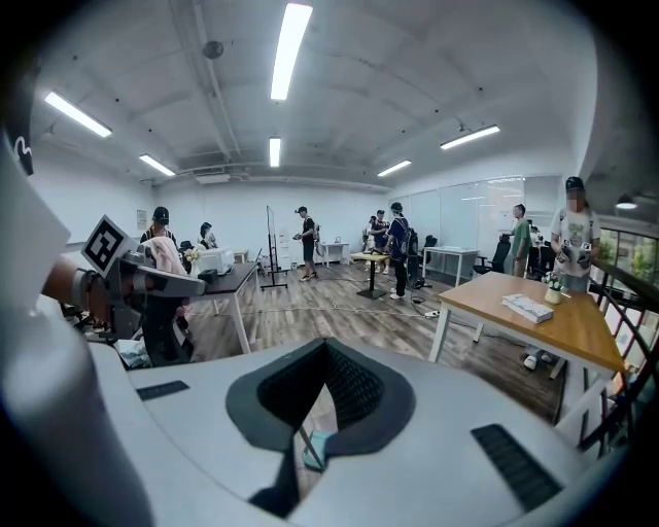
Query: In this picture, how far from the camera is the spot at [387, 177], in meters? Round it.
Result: ~5.34 m
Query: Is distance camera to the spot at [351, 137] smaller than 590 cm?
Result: yes
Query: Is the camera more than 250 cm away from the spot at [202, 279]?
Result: no
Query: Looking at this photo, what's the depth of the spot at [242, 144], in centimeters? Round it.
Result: ~319 cm
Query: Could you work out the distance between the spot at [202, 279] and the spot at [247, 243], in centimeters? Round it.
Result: ~371 cm
